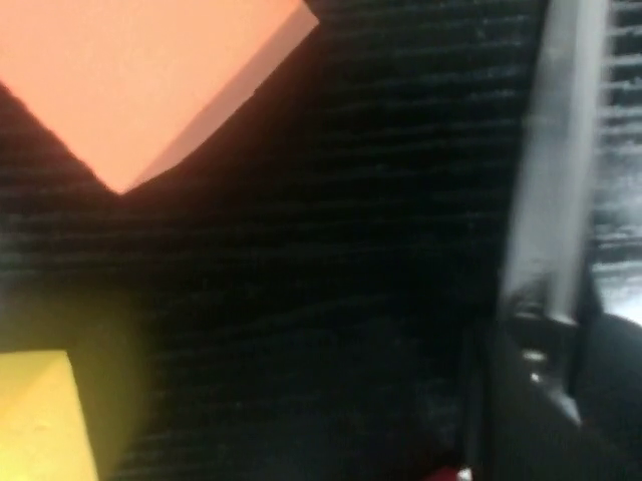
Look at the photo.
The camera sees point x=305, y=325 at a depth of 13.2 centimeters.
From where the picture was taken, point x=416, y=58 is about 11.7 centimeters away.
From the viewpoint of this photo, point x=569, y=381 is 8.8 centimeters away.
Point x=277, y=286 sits 12.9 centimeters from the camera.
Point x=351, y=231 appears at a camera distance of 12.6 centimeters.
